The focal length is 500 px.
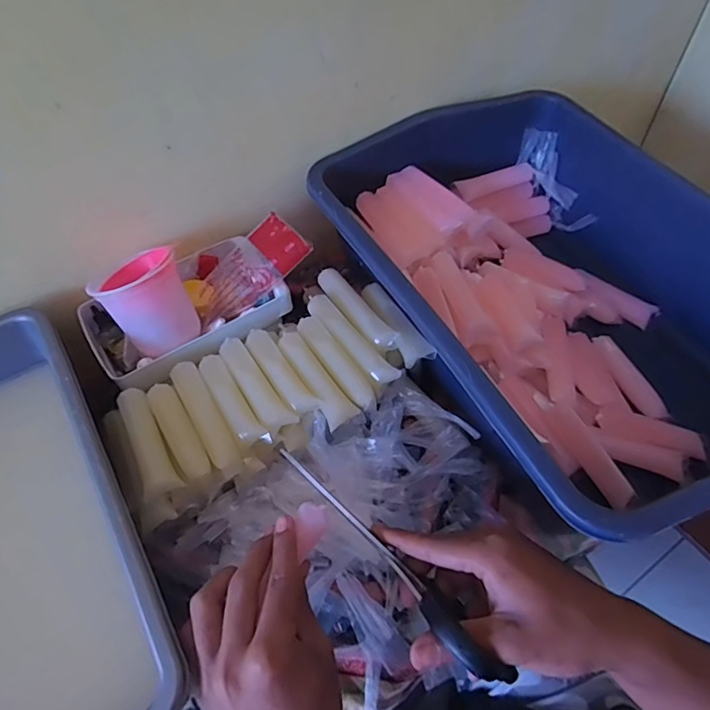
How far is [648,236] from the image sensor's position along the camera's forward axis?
57.5 cm

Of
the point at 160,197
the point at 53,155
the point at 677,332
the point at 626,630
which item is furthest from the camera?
the point at 677,332

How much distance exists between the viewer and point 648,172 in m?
0.525

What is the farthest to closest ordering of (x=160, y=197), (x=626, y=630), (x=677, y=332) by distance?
1. (x=677, y=332)
2. (x=160, y=197)
3. (x=626, y=630)

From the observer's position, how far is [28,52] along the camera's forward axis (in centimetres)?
36.8

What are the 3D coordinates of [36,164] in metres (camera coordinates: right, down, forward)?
(-0.269, -0.160, 0.423)

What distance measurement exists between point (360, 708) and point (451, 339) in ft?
0.976

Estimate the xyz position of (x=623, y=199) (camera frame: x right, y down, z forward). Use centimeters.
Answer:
(30.5, -17.6, 57.2)

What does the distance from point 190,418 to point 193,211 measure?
21.6 centimetres

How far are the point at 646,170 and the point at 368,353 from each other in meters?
0.352

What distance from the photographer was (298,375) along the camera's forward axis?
47.8 centimetres

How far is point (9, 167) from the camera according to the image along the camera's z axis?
416 mm

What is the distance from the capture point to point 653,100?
0.923 m

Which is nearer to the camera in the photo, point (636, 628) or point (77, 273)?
point (636, 628)

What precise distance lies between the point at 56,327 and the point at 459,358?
1.316 ft

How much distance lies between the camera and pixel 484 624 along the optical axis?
0.315 metres

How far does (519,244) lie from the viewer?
2.068 ft

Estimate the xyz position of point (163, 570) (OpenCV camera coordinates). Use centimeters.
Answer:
(-16.7, 18.8, 43.9)

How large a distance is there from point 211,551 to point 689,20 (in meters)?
1.067

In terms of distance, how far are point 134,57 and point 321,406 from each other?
33.4cm

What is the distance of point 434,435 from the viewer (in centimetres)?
49.9

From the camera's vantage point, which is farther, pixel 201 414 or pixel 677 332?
pixel 677 332

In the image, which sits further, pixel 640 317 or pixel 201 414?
pixel 640 317
